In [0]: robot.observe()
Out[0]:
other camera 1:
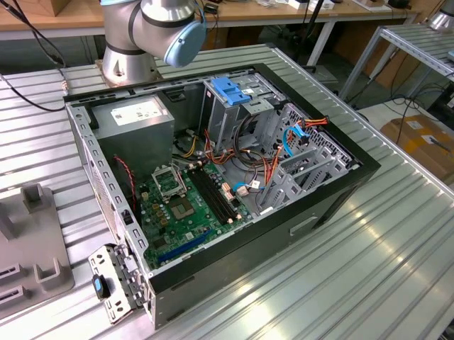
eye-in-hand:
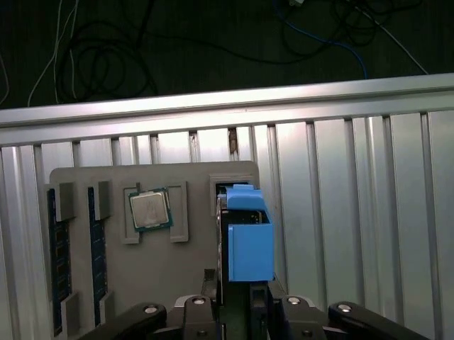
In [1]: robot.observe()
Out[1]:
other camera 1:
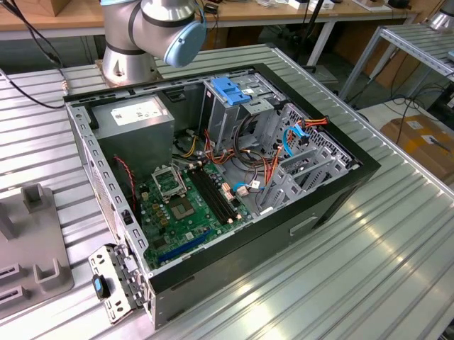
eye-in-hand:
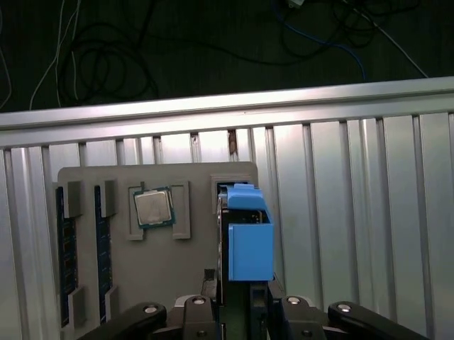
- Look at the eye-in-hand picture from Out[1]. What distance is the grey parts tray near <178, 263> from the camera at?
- 29.1 cm.
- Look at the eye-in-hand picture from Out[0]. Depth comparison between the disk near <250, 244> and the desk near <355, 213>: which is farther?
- The desk.
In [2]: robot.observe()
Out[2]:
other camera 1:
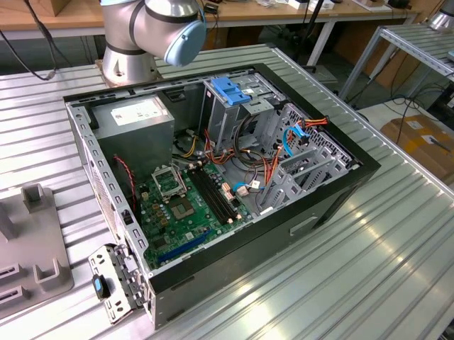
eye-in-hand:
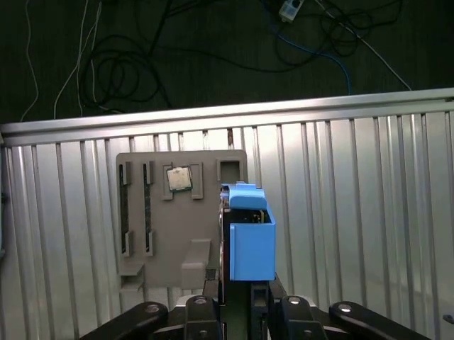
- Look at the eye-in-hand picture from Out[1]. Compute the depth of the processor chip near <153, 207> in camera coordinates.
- 27.8 cm.
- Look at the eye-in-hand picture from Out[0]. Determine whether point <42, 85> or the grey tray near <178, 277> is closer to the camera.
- The grey tray near <178, 277>.
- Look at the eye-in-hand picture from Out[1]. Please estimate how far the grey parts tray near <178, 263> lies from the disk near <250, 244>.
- 19.3 cm.
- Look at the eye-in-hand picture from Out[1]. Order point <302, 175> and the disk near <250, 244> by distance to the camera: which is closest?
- The disk near <250, 244>.
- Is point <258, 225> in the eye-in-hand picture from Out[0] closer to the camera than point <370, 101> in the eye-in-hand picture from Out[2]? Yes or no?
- Yes.
